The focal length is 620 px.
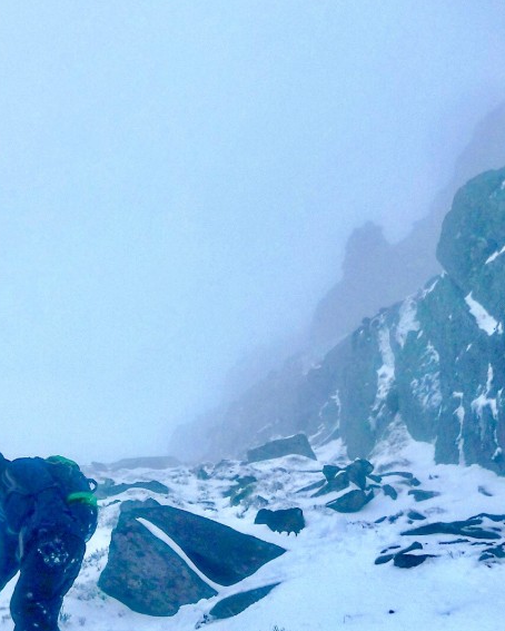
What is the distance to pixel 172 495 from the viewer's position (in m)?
25.6

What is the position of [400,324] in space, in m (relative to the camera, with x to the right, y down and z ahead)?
(11.15, 0.85, 49.12)

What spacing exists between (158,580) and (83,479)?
457 cm

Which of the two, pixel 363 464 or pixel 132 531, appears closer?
pixel 132 531

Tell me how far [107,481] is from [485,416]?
19690 millimetres

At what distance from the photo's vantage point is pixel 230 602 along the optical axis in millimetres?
11897

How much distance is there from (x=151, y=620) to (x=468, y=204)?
3407 cm

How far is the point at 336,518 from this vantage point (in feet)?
66.4

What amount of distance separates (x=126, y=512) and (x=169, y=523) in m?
1.22

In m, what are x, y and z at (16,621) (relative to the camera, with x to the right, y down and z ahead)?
(-3.24, 4.21, 7.94)

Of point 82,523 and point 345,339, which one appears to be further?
point 345,339

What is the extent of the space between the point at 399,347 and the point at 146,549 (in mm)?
36589

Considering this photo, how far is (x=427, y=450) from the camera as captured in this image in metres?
37.4

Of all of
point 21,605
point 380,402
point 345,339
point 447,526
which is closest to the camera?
point 21,605

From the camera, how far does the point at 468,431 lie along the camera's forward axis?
31.8 m

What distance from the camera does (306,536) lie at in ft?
58.8

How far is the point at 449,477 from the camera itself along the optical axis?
98.7 feet

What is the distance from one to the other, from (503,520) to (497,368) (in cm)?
1375

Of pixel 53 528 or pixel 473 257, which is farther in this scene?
pixel 473 257

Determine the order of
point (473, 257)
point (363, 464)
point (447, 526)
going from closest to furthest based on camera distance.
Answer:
1. point (447, 526)
2. point (363, 464)
3. point (473, 257)

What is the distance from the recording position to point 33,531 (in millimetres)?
8410

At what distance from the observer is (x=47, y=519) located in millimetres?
8486

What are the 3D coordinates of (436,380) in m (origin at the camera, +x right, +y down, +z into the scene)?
(10.94, 4.04, 38.81)
